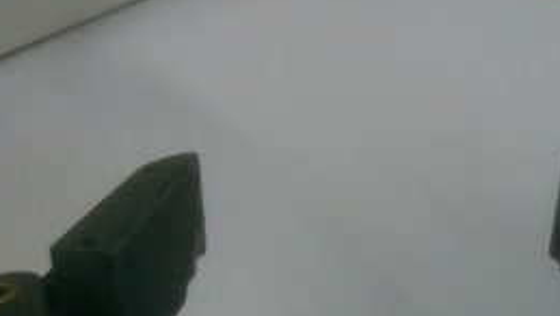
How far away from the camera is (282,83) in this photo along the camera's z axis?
0.30m

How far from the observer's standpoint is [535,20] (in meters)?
0.32

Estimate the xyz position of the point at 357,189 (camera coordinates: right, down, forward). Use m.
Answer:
(0.041, 0.016, 0.240)

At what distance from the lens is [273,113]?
284 millimetres

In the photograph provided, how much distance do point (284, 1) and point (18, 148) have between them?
205 millimetres

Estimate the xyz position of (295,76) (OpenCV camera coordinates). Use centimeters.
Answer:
(1.1, -5.2, 30.4)

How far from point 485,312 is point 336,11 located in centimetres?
23.7

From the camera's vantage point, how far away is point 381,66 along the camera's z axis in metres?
0.30

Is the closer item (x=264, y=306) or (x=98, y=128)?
(x=264, y=306)

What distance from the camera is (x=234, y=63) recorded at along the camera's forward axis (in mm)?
319

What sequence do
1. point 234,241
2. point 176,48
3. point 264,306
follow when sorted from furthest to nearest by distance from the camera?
point 176,48 → point 234,241 → point 264,306

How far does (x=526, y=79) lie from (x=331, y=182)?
14.6 cm

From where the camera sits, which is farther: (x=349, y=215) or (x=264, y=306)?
(x=349, y=215)

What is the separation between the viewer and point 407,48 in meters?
0.31

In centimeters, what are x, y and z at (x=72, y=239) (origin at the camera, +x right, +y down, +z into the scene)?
(-2.9, 1.2, 7.1)

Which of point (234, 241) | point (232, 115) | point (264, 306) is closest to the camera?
point (264, 306)

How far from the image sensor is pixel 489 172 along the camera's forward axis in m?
0.24

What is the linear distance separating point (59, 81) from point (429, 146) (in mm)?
241

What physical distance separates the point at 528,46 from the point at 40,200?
12.20 inches

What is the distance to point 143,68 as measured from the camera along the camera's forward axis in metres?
0.33

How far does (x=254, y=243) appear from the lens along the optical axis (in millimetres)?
229

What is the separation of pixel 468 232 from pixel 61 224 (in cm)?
20.1

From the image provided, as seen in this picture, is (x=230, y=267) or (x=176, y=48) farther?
(x=176, y=48)
